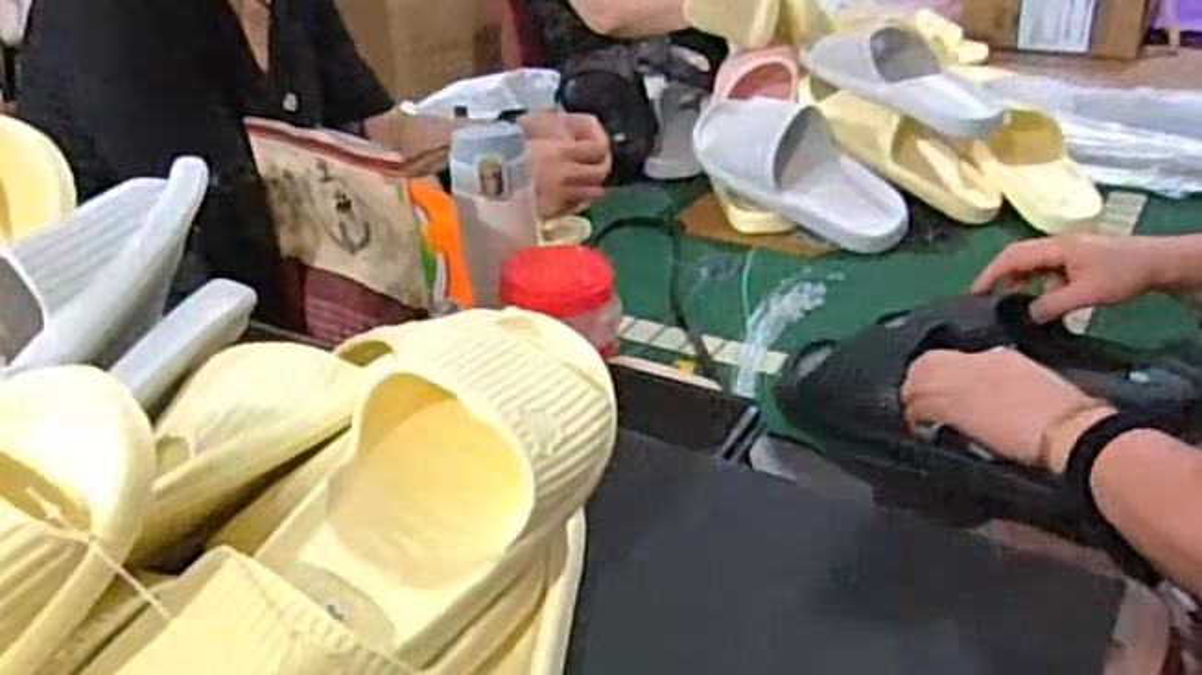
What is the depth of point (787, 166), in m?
1.201
